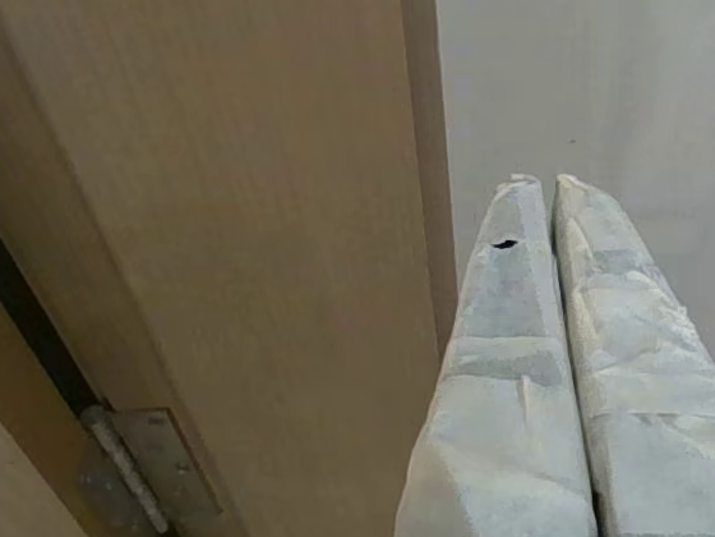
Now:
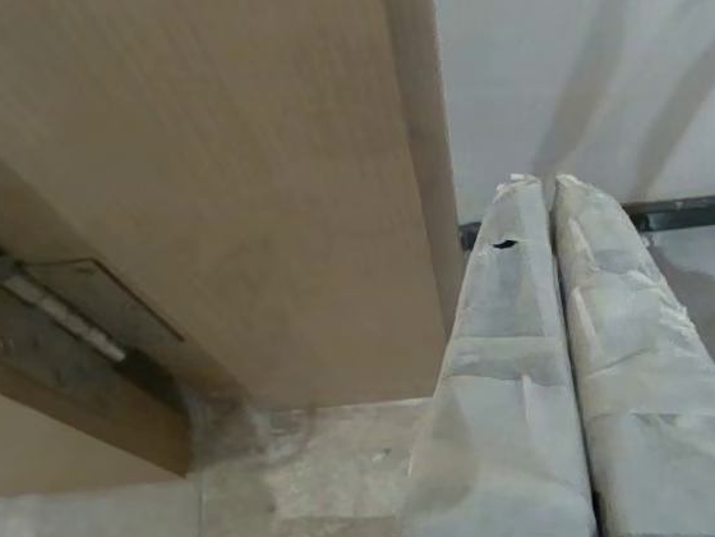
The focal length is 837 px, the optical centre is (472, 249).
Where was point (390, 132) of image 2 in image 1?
[420, 274]
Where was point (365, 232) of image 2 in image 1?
[395, 377]
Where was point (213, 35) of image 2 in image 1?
[307, 187]
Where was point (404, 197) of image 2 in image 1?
[427, 340]
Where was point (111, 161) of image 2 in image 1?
[212, 298]
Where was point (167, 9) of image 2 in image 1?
[280, 167]
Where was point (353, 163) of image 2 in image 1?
[391, 303]
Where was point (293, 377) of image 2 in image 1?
out of view
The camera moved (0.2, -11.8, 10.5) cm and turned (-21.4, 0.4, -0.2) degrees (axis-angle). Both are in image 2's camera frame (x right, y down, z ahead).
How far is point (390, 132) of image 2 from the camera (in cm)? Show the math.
In image 1: (420, 274)
Lens distortion: small
Without the rotation = (420, 274) rotated by (21.4, -0.4, 0.2) degrees = (411, -51)
Parallax in y = -51 - 132 = -183 px
Pixels from centre = -51 - 249 = -300 px
Depth = (focal length · move down - pixels from centre · move ahead) / parallax = (837 · (-11.8) - (-300) · 10.5) / (-183) = (-9876.6 - (-3150)) / (-183) = -6726.6 / (-183) = 36.8 cm
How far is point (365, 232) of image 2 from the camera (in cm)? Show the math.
In image 1: (395, 377)
Lens distortion: small
Without the rotation = (395, 377) rotated by (21.4, -0.4, 0.2) degrees = (388, 60)
Parallax in y = 60 - 232 = -172 px
Pixels from centre = 60 - 249 = -189 px
Depth = (focal length · move down - pixels from centre · move ahead) / parallax = (837 · (-11.8) - (-189) · 10.5) / (-172) = (-9876.6 - (-1984.5)) / (-172) = -7892.1 / (-172) = 45.9 cm
